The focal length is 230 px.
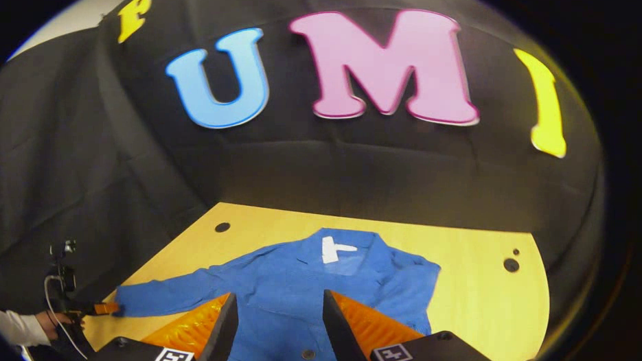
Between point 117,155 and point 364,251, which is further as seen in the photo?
point 117,155

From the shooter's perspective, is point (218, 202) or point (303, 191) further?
point (218, 202)

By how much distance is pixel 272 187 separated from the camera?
2.288 ft

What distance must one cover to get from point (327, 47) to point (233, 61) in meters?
0.255

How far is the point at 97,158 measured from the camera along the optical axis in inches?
24.86

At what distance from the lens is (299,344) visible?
286 mm

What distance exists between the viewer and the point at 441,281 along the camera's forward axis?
1.304ft

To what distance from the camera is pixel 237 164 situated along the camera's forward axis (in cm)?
68.5

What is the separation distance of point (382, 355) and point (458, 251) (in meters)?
0.547

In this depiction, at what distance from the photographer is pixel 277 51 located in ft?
1.438

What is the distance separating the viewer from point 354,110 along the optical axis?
18.47 inches

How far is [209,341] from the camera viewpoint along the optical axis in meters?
0.066

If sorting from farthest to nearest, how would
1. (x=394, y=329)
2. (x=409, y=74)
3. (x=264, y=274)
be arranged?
(x=264, y=274) > (x=409, y=74) > (x=394, y=329)

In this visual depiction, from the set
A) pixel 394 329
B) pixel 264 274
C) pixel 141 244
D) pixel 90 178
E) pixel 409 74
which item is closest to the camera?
pixel 394 329

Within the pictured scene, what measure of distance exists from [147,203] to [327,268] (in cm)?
97.8

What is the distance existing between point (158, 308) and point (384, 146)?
0.717 meters

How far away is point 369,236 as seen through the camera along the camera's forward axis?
0.558 m

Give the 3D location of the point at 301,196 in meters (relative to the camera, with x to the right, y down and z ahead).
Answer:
(-0.061, 0.056, 0.680)

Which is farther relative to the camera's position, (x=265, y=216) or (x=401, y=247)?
(x=265, y=216)

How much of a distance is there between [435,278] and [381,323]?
1.336 feet

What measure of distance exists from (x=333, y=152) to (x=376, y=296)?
1.277ft

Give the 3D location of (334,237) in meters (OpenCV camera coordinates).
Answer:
(0.039, 0.172, 0.581)

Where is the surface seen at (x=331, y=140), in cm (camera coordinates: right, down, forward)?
(2.8, -11.2, 53.6)
